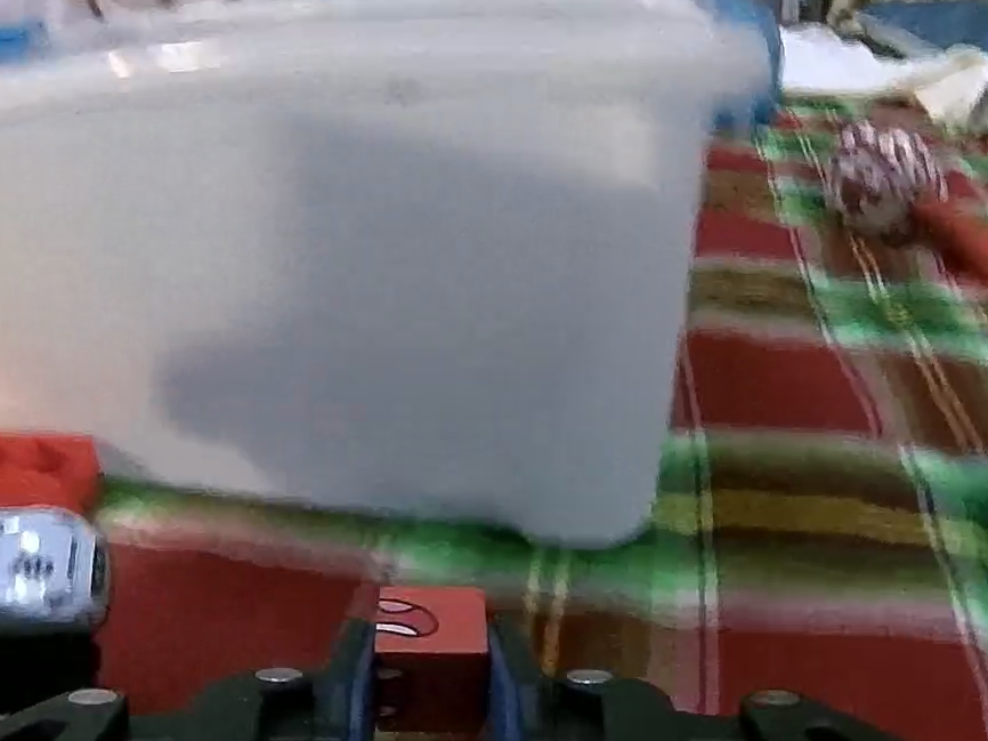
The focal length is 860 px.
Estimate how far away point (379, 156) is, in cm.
17.4
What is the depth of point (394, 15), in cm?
30.5
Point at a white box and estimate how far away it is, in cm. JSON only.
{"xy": [354, 251], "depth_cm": 19.0}
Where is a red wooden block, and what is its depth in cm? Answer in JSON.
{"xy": [429, 633], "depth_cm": 12.9}
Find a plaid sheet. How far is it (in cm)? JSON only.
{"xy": [917, 520], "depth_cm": 23.0}
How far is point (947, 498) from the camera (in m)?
0.238
